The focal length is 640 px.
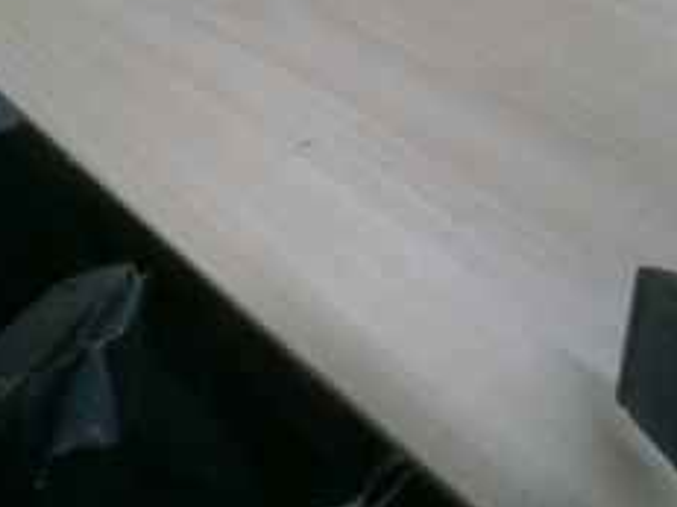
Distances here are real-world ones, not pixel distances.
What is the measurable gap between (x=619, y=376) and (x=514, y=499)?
2.9 centimetres

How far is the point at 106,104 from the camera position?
0.169 metres

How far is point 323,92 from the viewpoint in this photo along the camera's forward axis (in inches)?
6.19

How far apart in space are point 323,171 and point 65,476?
93 millimetres

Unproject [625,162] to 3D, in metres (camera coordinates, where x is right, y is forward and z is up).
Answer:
(0.060, 0.135, 0.019)

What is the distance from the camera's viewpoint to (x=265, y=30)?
0.170 metres

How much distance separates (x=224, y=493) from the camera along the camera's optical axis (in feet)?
0.646

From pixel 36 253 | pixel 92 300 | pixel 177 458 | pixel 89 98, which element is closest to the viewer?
pixel 92 300

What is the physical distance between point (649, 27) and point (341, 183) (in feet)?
0.262

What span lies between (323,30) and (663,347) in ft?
0.383

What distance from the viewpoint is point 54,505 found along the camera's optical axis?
67mm

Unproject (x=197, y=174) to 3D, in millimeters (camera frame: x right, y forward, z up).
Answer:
(-34, 154, 19)

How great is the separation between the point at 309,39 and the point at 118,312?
104 mm

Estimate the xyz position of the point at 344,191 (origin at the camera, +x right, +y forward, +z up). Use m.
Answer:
(0.001, 0.144, 0.014)

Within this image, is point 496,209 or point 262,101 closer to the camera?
point 496,209

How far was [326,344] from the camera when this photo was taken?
130 mm

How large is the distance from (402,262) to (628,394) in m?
0.049

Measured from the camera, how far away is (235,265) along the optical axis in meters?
0.141

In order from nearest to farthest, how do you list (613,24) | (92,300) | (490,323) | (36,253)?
(92,300), (490,323), (613,24), (36,253)

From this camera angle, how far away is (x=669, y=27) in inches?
5.79

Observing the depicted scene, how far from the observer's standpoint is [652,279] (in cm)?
8.9

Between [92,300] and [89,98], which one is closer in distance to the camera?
[92,300]

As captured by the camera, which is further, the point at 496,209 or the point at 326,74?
the point at 326,74
